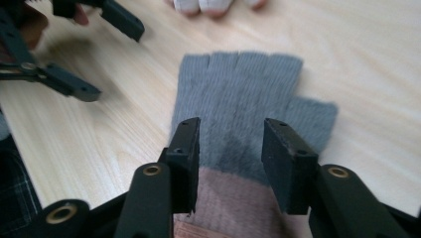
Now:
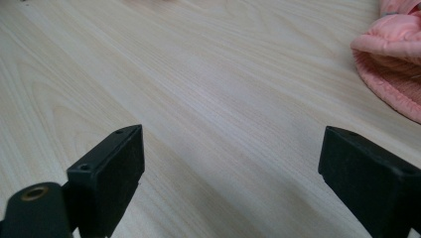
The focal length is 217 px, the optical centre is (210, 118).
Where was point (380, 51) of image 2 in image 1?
out of view
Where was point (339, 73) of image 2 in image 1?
out of view
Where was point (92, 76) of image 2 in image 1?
[152, 118]
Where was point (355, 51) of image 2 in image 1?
out of view
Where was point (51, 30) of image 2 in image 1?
[104, 59]
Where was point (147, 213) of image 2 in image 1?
out of view
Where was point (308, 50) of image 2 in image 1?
[399, 99]
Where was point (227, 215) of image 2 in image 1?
out of view
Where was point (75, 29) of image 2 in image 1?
[128, 58]
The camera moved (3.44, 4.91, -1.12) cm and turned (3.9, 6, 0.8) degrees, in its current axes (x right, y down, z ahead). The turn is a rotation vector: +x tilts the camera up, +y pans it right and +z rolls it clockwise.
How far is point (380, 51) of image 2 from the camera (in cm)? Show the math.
In image 1: out of view, so can't triangulate
Estimated depth ≈ 11.9 cm
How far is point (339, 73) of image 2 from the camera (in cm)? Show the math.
In image 1: out of view, so can't triangulate
Estimated depth ≈ 15.3 cm
